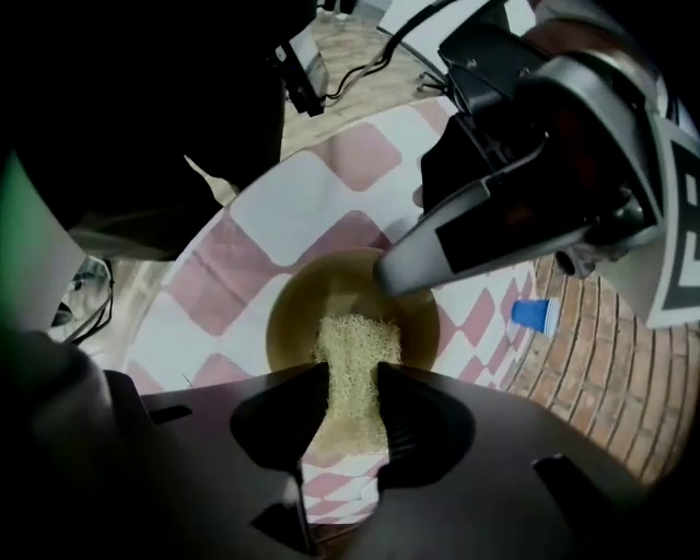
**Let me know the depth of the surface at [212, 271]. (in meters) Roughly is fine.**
0.12

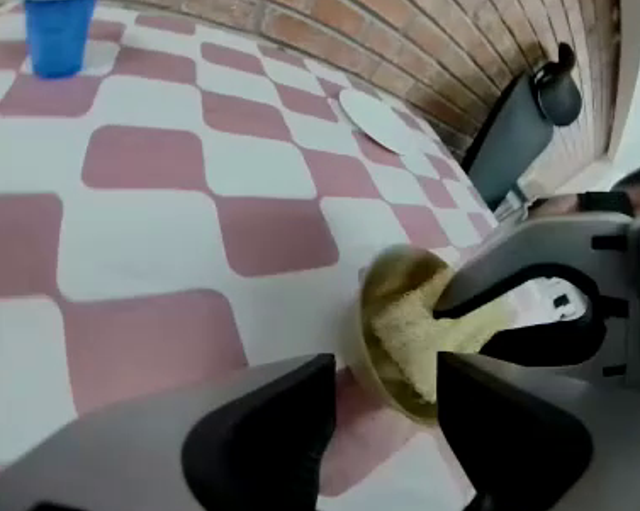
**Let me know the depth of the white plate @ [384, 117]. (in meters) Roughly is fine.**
0.42

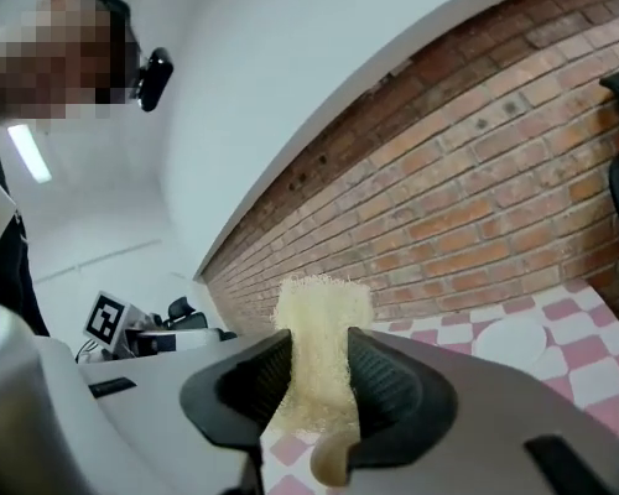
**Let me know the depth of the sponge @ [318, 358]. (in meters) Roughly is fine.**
0.10

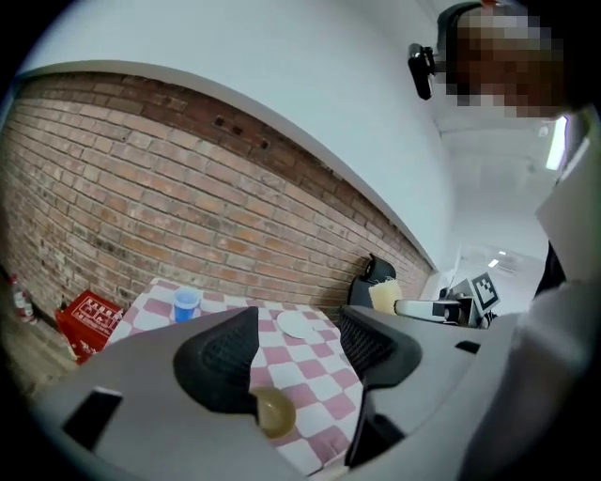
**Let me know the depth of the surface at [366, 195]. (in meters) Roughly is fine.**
0.73

